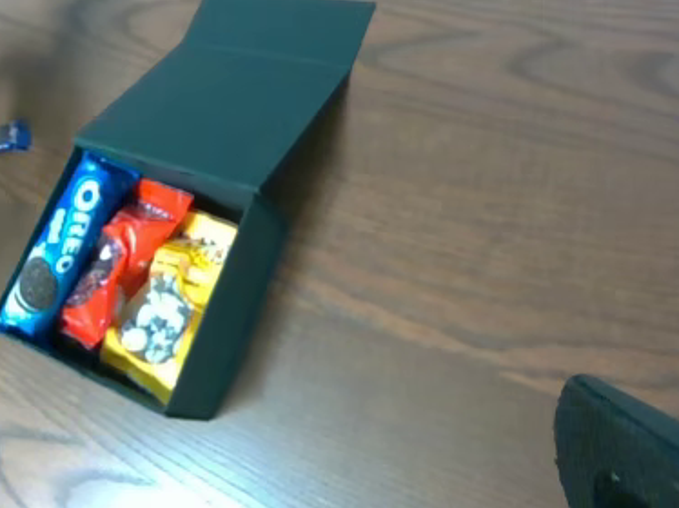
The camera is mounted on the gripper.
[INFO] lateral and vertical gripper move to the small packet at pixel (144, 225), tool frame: left by 11 cm / down by 16 cm
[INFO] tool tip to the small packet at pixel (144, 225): 43 cm
